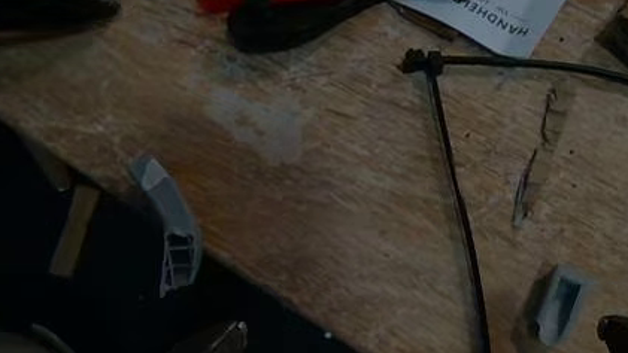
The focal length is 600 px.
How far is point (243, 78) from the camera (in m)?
0.17
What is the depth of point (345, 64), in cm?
17.2
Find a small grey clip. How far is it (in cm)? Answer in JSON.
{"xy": [563, 298], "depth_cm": 14.8}
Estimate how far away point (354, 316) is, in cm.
15.2
